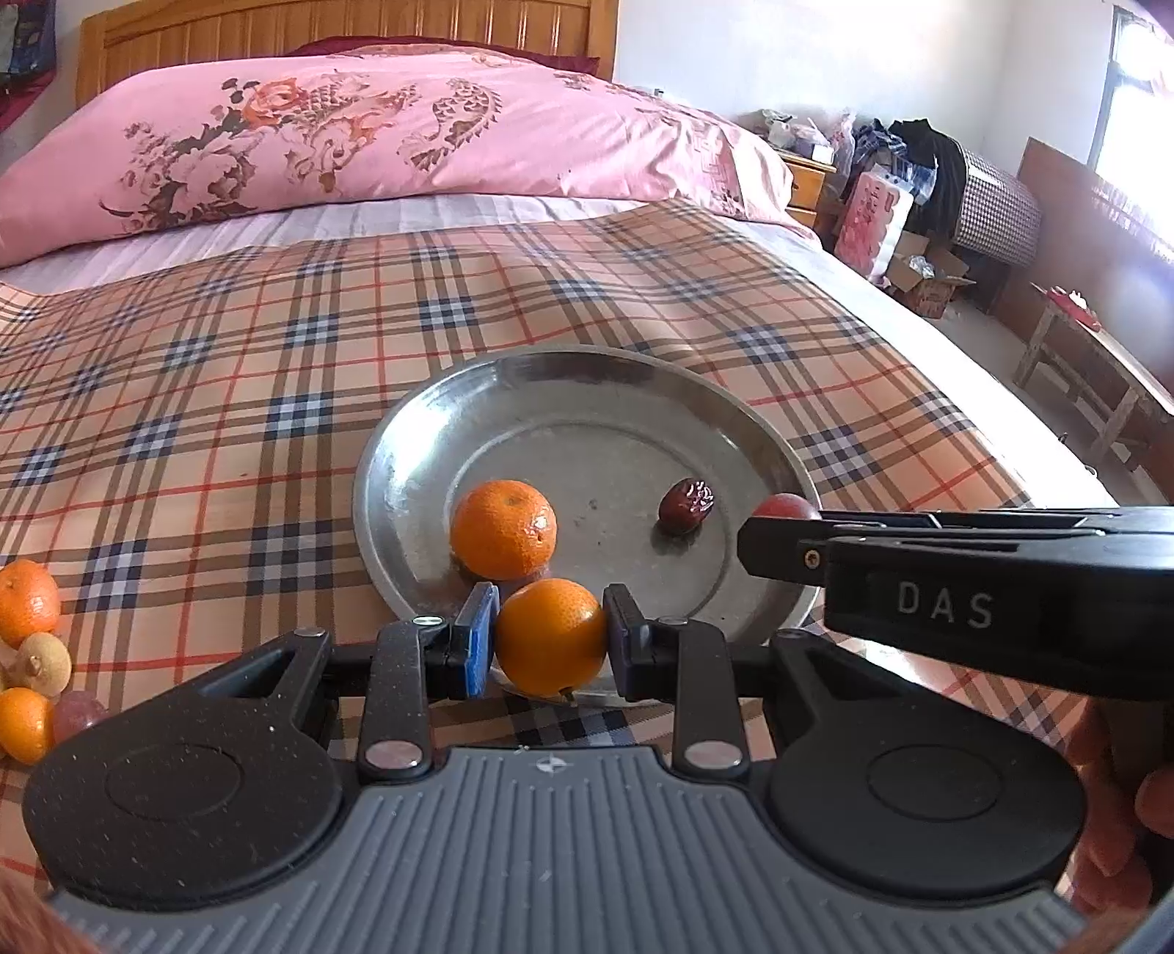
Looking at a see-through print of this image from behind, is the mandarin at pixel (503, 539) to the right or left of the wrinkled dark red date? Return JSON.
=> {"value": "right"}
Someone named the side of the wrinkled dark red date that the mandarin at pixel (503, 539) is on and got it wrong. Which side did they name, right or left? Return JSON.
=> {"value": "right"}
